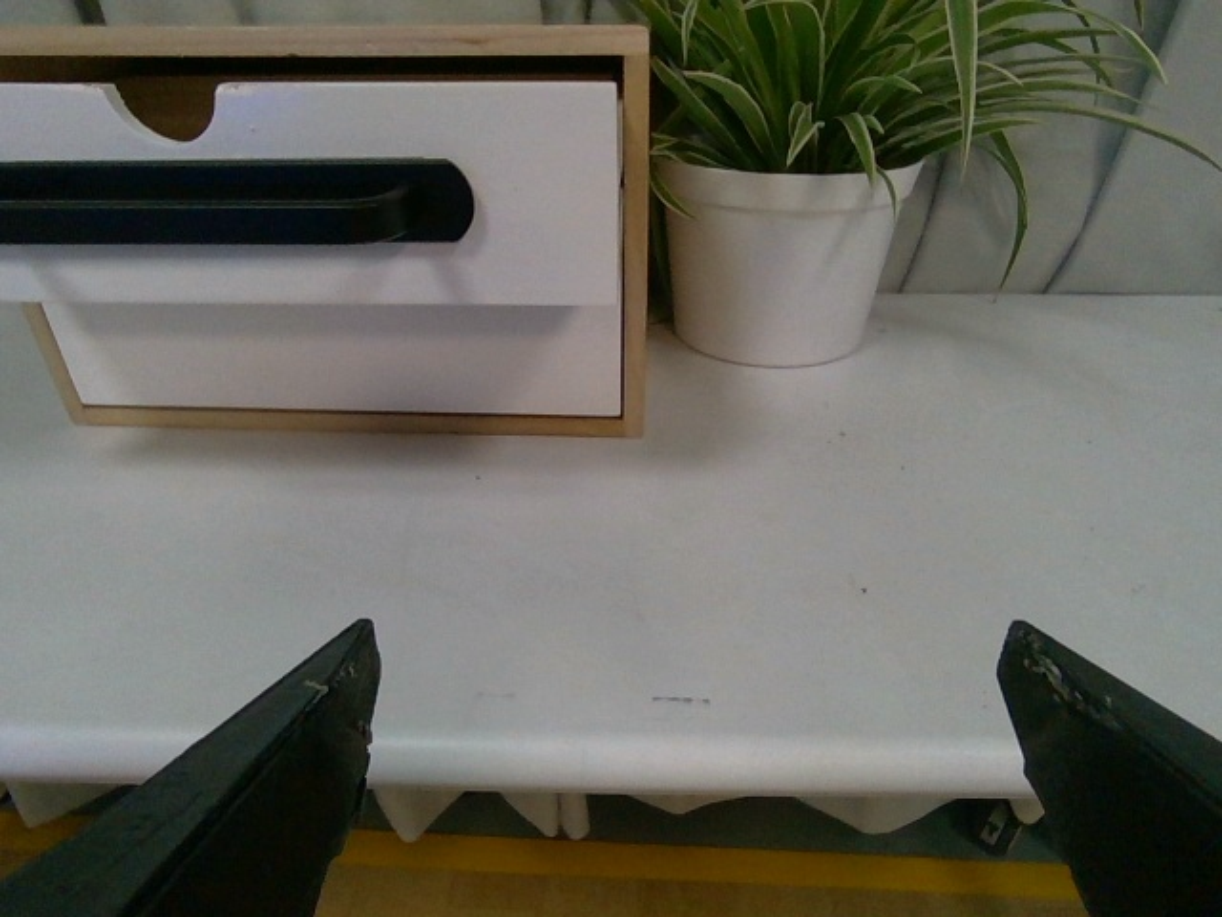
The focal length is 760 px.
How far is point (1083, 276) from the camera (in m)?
0.641
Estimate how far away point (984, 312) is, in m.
0.619
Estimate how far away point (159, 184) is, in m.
0.273
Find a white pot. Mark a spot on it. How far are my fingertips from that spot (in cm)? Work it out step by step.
Where the fingertips would meet: at (671, 638), depth ≈ 10.0 cm
White pot: at (778, 256), depth ≈ 47.7 cm
Forward = object depth - fingertip depth = 47.7 - 10.0 = 37.7 cm
Right of the fingertips ≈ 9.7 cm
Down from the fingertips ≈ -15.5 cm
Straight-line distance = √(forward² + right² + down²) = √(37.7² + 9.7² + (-15.5)²) = 41.9 cm
